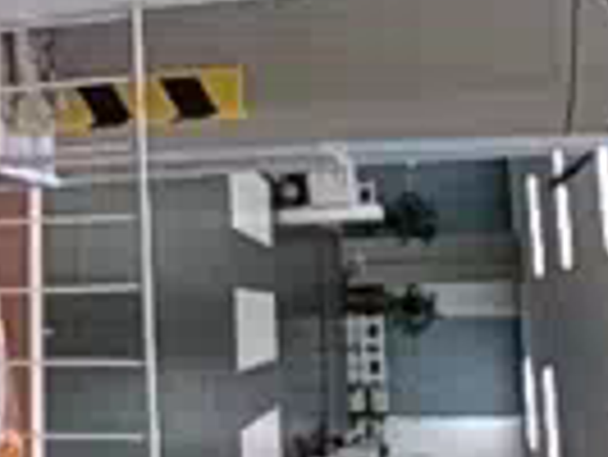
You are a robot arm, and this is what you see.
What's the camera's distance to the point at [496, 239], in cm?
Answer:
1063.5
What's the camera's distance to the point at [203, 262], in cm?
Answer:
575.4
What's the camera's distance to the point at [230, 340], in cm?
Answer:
632.6
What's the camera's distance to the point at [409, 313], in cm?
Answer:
1068.3
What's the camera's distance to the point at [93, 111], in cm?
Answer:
210.3
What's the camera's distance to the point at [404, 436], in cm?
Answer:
1053.6
